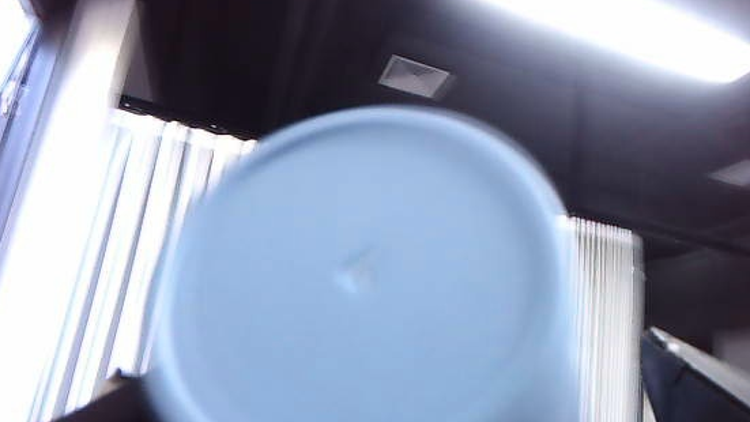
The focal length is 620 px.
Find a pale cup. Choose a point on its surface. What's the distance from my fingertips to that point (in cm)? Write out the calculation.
Where the fingertips would meet: pixel (434, 352), depth ≈ 13.3 cm
Pale cup: pixel (358, 309), depth ≈ 8.6 cm
Forward = object depth - fingertip depth = 8.6 - 13.3 = -4.7 cm
Right of the fingertips ≈ -1.1 cm
Down from the fingertips ≈ -1.5 cm
Straight-line distance = √(forward² + right² + down²) = √((-4.7)² + (-1.1)² + (-1.5)²) = 5.1 cm
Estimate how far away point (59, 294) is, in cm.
245.8
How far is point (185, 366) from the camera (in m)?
0.084
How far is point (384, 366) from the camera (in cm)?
8.2
